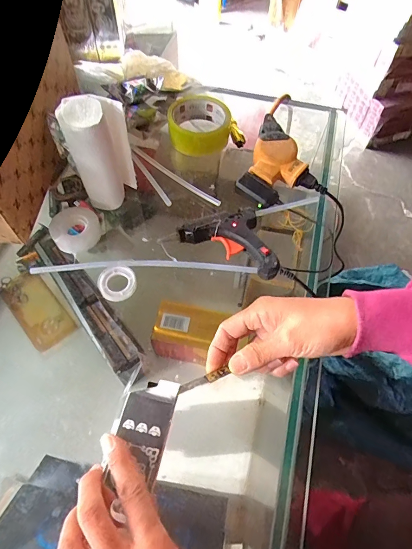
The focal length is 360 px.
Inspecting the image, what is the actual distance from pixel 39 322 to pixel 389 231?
1430 millimetres

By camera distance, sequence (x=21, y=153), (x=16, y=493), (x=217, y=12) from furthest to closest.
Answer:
(x=217, y=12), (x=16, y=493), (x=21, y=153)

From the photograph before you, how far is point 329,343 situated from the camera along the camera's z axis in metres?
0.29

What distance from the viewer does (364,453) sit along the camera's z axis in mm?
1050

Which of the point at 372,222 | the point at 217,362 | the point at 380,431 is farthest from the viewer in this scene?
the point at 372,222

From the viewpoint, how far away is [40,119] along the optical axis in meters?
0.44

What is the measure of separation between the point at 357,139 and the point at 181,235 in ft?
5.32

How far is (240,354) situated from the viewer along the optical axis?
1.038 ft

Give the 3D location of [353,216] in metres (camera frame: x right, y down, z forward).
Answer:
(0.640, -0.251, 1.563)

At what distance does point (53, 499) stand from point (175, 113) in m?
0.56

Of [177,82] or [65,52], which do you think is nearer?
[65,52]

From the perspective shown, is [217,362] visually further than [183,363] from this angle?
No

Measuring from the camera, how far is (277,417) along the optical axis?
557 millimetres

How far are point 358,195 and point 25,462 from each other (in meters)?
1.57

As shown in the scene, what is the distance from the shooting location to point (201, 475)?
52.3cm

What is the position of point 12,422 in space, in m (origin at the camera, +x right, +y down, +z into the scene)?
(-0.304, 0.232, 0.564)

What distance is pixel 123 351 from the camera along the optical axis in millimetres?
529

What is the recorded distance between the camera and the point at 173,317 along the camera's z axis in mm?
546

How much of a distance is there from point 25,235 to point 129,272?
0.13 metres

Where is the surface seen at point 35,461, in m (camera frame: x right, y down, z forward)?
(-0.259, 0.284, 0.546)

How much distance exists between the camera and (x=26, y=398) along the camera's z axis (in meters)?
0.58

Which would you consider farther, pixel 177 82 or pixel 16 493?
pixel 177 82

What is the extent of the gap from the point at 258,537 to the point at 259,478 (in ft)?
0.29
